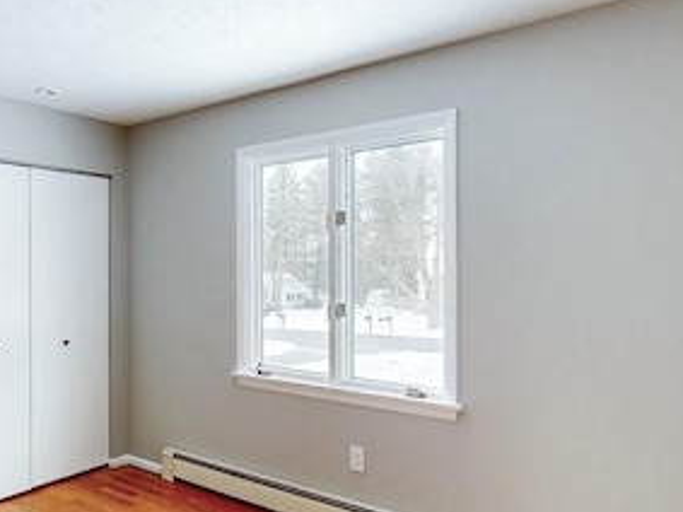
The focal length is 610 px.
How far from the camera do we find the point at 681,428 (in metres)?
2.43

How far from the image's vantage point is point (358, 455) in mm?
3169

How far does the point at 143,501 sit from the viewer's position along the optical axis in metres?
3.43

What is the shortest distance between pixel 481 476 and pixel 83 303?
8.67ft

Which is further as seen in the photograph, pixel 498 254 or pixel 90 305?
pixel 90 305

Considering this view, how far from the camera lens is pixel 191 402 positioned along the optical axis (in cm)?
382

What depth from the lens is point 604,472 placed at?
2.56 metres

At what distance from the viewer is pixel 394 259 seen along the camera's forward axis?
10.4ft

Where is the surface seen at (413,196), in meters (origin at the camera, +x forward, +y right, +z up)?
(3.12, 0.33, 0.29)

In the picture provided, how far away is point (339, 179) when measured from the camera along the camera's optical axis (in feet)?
10.9

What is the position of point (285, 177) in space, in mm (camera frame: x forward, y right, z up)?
(3597, -350, 456)

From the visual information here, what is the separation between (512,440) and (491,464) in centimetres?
15

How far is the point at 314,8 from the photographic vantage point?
2.47 m

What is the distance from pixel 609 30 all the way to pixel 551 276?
97 centimetres

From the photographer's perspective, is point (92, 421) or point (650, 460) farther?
point (92, 421)

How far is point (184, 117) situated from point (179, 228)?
722 mm

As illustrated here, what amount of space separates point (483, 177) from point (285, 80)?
1228mm

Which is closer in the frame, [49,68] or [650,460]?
[650,460]

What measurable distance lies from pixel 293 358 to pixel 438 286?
39.1 inches

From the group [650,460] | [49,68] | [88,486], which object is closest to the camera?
[650,460]

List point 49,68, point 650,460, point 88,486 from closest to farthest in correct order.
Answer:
point 650,460 < point 49,68 < point 88,486

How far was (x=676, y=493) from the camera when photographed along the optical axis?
243 cm

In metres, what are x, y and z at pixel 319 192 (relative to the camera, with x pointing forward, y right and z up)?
(3.45, -0.15, 0.35)
